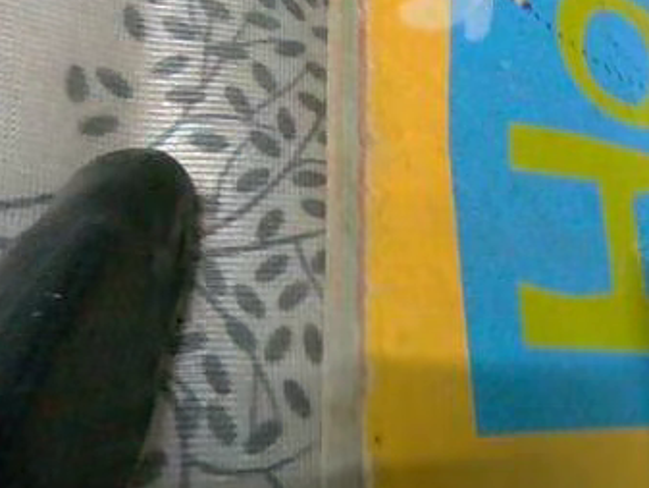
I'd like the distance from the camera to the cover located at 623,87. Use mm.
about 126 millimeters

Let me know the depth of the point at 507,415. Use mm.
about 100 millimeters

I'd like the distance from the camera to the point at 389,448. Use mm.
about 96 millimeters

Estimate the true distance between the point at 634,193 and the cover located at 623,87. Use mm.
about 20 millimeters

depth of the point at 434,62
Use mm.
about 112 millimeters

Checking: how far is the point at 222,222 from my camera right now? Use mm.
about 103 millimeters

